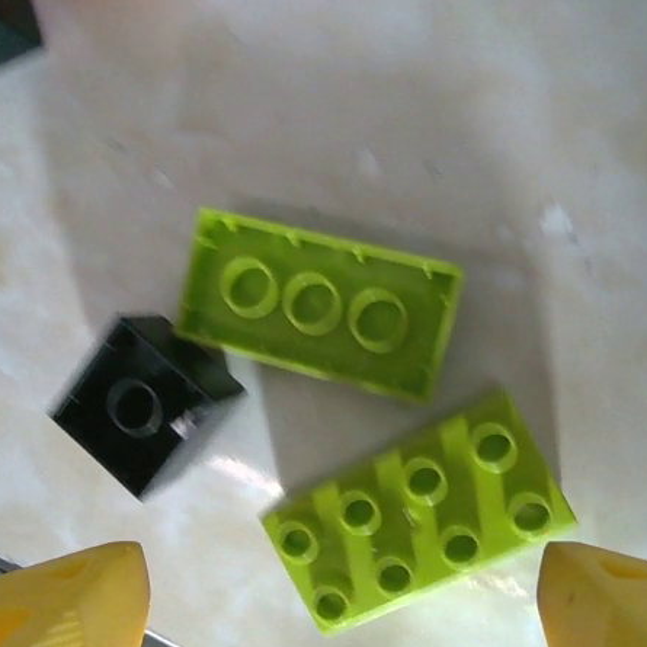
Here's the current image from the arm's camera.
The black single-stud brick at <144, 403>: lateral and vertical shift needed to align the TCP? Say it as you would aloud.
five centimetres left, then zero centimetres up
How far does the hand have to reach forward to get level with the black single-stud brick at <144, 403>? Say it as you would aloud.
five centimetres
